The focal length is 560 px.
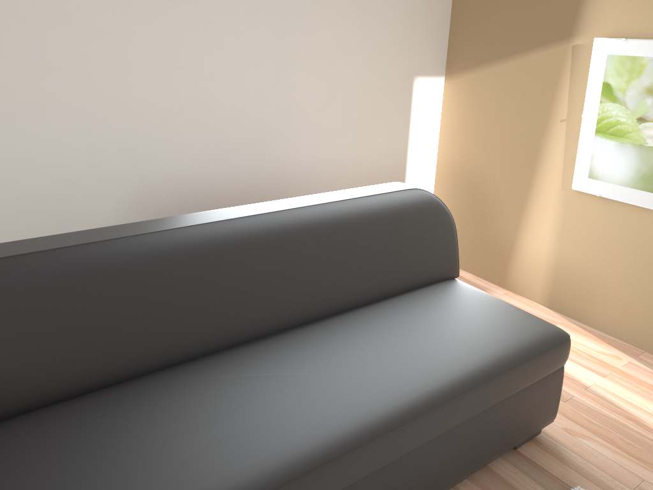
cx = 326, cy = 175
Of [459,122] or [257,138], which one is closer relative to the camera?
[257,138]

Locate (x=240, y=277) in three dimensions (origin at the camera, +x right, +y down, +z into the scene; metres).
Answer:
(-0.30, 0.35, 1.93)

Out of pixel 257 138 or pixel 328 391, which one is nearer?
pixel 328 391

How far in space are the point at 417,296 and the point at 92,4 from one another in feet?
6.01

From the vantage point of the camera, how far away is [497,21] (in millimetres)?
3407

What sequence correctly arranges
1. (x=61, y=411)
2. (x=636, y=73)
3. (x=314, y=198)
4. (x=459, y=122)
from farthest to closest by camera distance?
1. (x=459, y=122)
2. (x=636, y=73)
3. (x=314, y=198)
4. (x=61, y=411)

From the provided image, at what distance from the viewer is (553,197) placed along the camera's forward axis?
3.23 meters

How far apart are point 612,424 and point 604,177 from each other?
1.23 meters

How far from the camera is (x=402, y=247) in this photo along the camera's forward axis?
2.38 metres

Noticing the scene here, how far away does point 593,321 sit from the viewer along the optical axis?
123 inches

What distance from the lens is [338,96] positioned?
327 centimetres

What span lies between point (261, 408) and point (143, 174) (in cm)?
145

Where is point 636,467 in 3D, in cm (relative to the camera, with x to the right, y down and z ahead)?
(115, 109, 209)

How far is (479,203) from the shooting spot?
12.0ft

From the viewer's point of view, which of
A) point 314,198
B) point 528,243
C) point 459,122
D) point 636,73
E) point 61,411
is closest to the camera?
point 61,411

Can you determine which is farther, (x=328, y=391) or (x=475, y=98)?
(x=475, y=98)

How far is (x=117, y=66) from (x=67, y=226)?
749 mm

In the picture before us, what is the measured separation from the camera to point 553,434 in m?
2.25

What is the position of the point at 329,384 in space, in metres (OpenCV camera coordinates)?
(0.01, 0.63, 1.70)

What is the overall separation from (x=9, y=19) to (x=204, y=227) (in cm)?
117

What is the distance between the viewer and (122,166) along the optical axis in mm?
2601

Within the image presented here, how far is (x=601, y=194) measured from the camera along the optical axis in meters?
2.98

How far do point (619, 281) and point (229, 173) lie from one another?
214 centimetres
